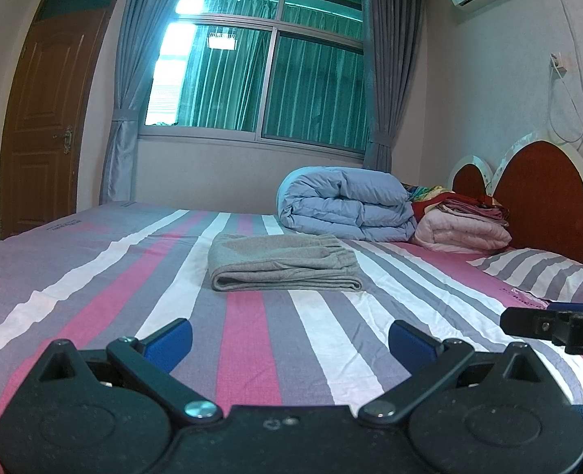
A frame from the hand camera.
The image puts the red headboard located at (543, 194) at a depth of 38.7 inches.
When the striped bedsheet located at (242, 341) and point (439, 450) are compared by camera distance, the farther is the striped bedsheet located at (242, 341).
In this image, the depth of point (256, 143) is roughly 74.0 inches.
